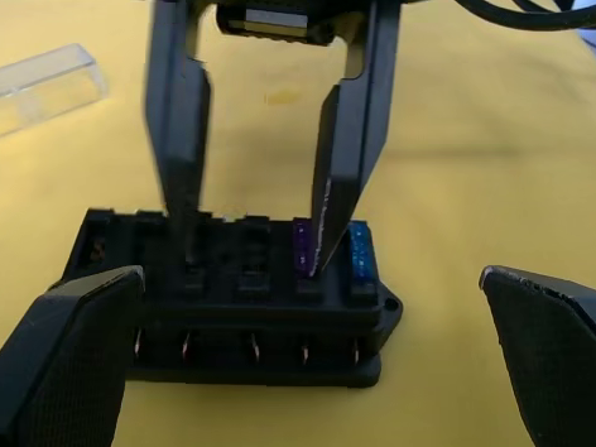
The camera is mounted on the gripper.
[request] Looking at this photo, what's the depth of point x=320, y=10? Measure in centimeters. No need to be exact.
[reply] 15 centimeters
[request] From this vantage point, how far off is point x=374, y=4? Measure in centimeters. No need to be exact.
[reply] 14 centimeters
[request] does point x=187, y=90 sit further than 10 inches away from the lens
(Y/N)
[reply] N
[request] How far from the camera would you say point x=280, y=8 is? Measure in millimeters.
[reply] 153 millimeters
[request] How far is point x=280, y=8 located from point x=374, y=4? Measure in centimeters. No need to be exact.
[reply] 3 centimeters
